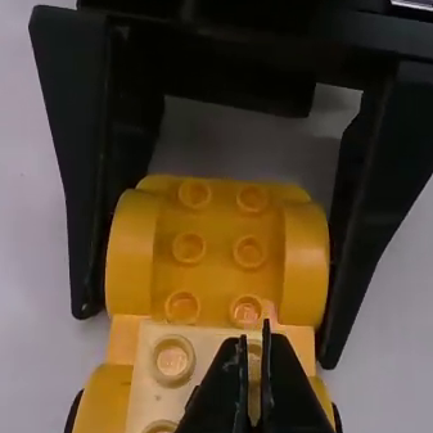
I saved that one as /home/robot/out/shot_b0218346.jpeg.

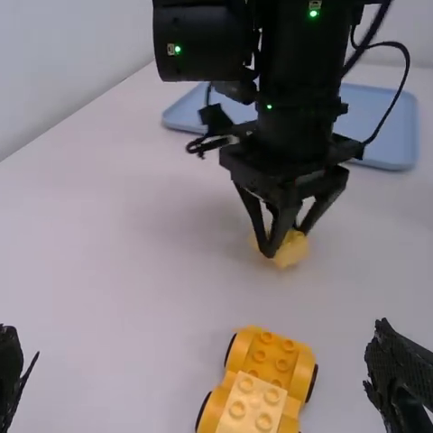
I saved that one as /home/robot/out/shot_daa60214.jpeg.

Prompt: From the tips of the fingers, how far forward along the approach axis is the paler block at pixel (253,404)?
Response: approximately 6.7cm

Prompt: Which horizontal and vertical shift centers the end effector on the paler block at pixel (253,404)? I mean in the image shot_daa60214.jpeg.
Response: right 3.7cm, down 11.5cm

